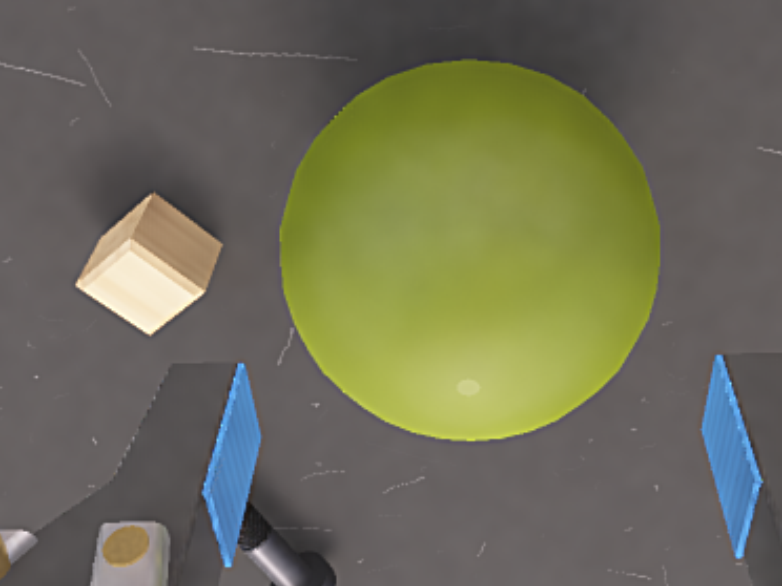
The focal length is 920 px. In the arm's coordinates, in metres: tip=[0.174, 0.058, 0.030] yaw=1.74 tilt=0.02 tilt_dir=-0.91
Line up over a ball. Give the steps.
Ball: pixel (469, 250)
Spot straight below the gripper: (480, 333)
Gap right in the image: about -0.001 m
Gap up in the image: about 0.010 m
Image right, in the arm's axes = (cos(yaw), sin(yaw)) = (cos(1.74), sin(1.74)) = (-0.168, 0.986)
Image up, in the arm's axes = (-sin(yaw), cos(yaw)) = (-0.986, -0.168)
Move = gap right * image right + gap up * image up = -0.001 * (-0.168, 0.986) + 0.010 * (-0.986, -0.168) = (-0.010, -0.003) m
New position = tip + move = (0.174, 0.058) + (-0.010, -0.003) = (0.164, 0.055) m
Length of the move = sqrt((-0.010)^2 + (-0.003)^2) = 0.010 m
Lined up to begin with (within 0.02 m)? 0.010 < 0.02, so yes
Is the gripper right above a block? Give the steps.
Block: pixel (150, 265)
Spot straight below the gripper: (480, 333)
Gap right in the image: about -0.067 m
Gap up in the image: about -0.026 m (measured in the arm's xy plane; from this camera angle, the point appears above the landing spot)
Image right, in the arm's axes = (cos(yaw), sin(yaw)) = (cos(1.74), sin(1.74)) = (-0.168, 0.986)
Image up, in the arm's axes = (-sin(yaw), cos(yaw)) = (-0.986, -0.168)
Move = gap right * image right + gap up * image up = -0.067 * (-0.168, 0.986) + (-0.026) * (-0.986, -0.168) = (0.037, -0.062) m
New position = tip + move = (0.174, 0.058) + (0.037, -0.062) = (0.211, -0.004) m
Length of the move = sqrt(0.037^2 + (-0.062)^2) = 0.072 m
Lined up (within 0.02 m)? 0.072 >= 0.02, so no
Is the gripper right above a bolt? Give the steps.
Bolt: pixel (289, 572)
Spot straight below the gripper: (480, 333)
Gap right in the image: about -0.056 m
Gap up in the image: about -0.143 m
Image right, in the arm's axes = (cos(yaw), sin(yaw)) = (cos(1.74), sin(1.74)) = (-0.168, 0.986)
Image up, in the arm's axes = (-sin(yaw), cos(yaw)) = (-0.986, -0.168)
Move = gap right * image right + gap up * image up = -0.056 * (-0.168, 0.986) + (-0.143) * (-0.986, -0.168) = (0.150, -0.031) m
New position = tip + move = (0.174, 0.058) + (0.150, -0.031) = (0.324, 0.027) m
Length of the move = sqrt(0.150^2 + (-0.031)^2) = 0.153 m
Lined up (within 0.02 m)? 0.153 >= 0.02, so no
